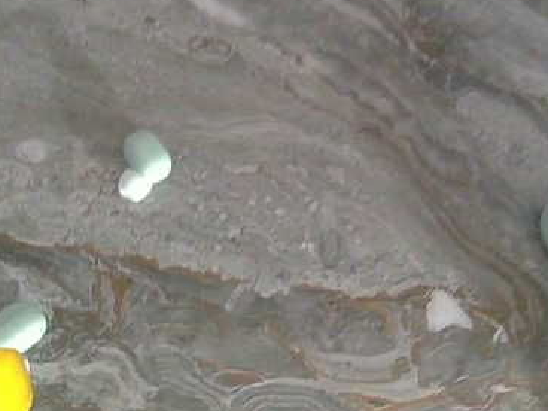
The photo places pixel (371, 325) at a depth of 9.3 inches.
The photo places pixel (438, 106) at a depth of 11.9 inches.
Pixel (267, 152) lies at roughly 10.2 inches from the camera.
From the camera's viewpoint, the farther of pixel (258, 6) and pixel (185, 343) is pixel (258, 6).
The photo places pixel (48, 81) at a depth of 9.5 inches.
